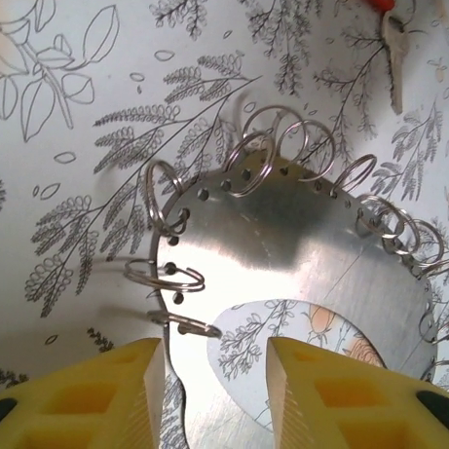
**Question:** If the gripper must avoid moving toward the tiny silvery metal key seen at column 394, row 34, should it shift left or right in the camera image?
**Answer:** left

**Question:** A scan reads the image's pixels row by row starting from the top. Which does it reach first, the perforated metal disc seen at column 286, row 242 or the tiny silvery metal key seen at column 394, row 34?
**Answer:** the tiny silvery metal key

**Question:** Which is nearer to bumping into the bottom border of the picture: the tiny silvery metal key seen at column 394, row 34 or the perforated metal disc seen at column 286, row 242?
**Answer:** the perforated metal disc

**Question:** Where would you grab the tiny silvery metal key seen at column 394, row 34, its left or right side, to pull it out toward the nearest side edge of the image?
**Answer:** right

